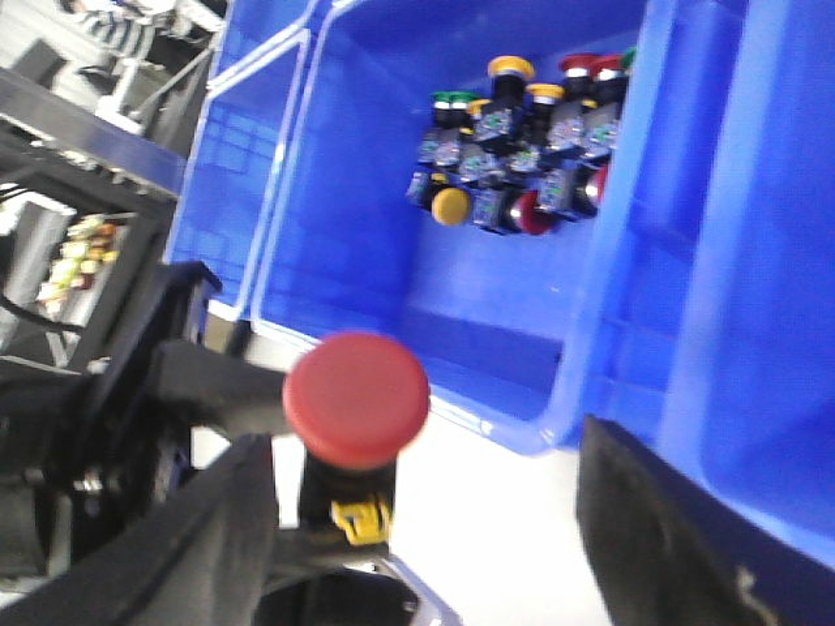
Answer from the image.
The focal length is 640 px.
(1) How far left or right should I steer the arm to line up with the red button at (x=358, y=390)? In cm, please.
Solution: 1.6 cm left
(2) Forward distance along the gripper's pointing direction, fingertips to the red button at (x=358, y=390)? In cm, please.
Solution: about 3.8 cm
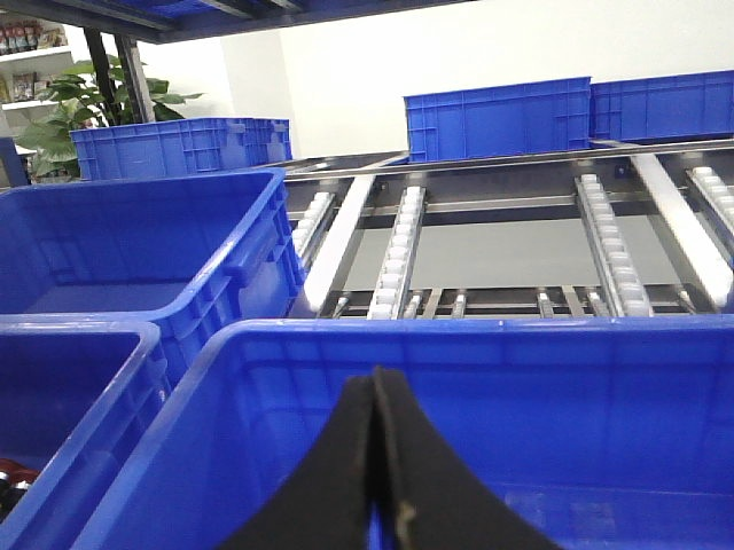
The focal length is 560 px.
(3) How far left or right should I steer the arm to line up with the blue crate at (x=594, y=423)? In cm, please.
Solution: 15.9 cm right
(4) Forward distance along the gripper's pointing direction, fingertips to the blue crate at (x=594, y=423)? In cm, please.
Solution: about 23.1 cm
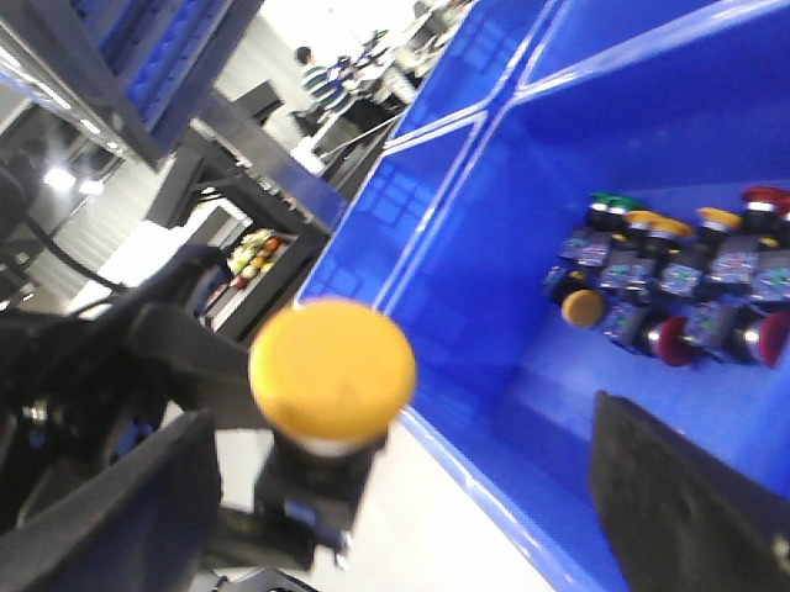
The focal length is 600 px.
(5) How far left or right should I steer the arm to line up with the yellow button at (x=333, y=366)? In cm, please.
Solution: 1.7 cm left
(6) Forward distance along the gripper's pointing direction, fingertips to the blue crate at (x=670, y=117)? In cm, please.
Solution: about 38.9 cm
